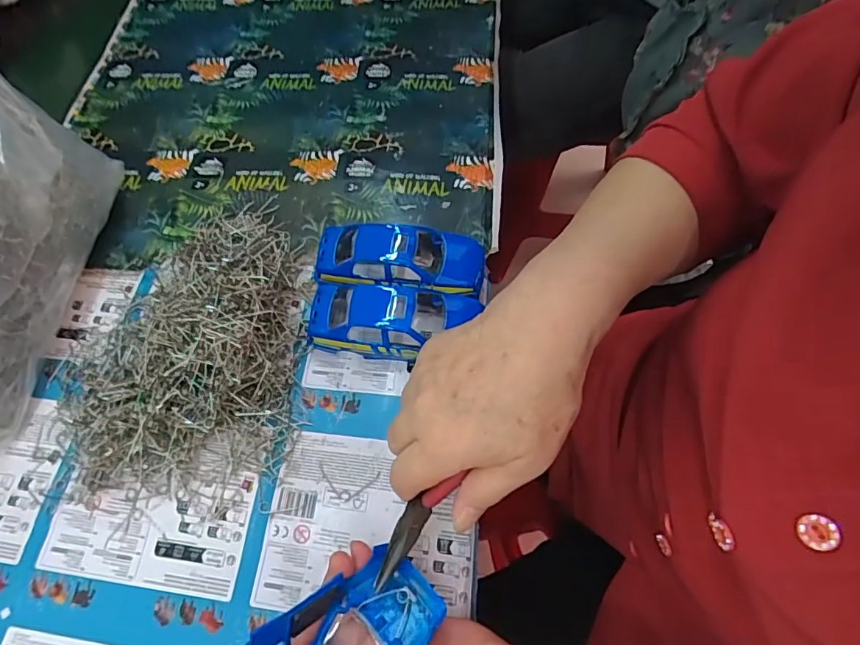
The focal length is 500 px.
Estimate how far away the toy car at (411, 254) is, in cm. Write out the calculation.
Edge pixels: (317, 249), (486, 266)
Physical size ≈ 13.1 cm
Apparent size = √((486 − 317)² + (266 − 249)²) = 170 px
Depth = focal length × physical size / apparent size = 500 × 13.1 / 170 = 38.5 cm
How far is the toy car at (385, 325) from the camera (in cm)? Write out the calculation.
Edge pixels: (316, 288), (483, 309)
Physical size ≈ 12.3 cm
Apparent size = √((483 − 316)² + (309 − 288)²) = 168 px
Depth = focal length × physical size / apparent size = 500 × 12.3 / 168 = 36.6 cm
